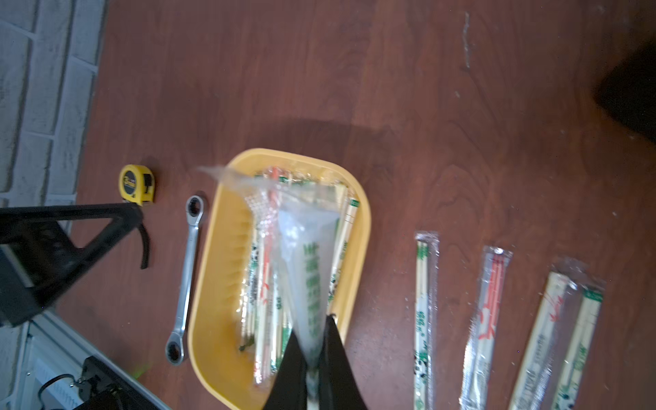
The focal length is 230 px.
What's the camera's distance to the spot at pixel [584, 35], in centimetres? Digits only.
19.7

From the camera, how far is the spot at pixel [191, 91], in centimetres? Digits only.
34.3

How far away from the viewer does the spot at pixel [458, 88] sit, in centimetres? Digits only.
22.9

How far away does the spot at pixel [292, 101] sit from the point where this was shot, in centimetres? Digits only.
28.7

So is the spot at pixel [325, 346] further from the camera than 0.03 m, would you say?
Yes

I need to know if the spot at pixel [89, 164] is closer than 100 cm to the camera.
Yes

